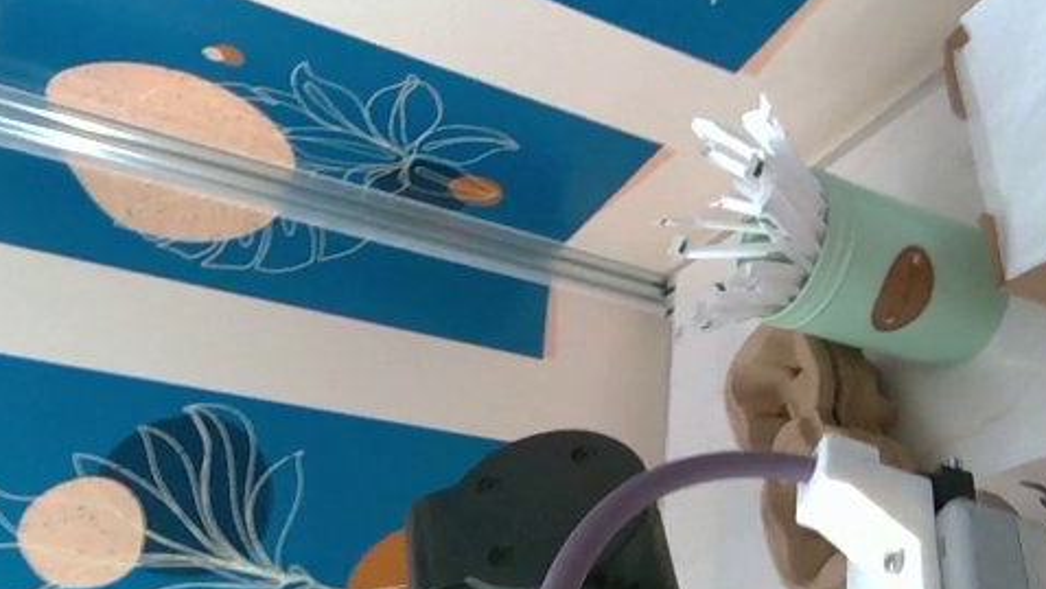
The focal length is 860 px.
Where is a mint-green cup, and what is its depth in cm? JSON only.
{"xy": [900, 283], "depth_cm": 54.7}
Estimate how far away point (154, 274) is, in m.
0.87
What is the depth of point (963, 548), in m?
0.19
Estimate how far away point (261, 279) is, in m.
0.92
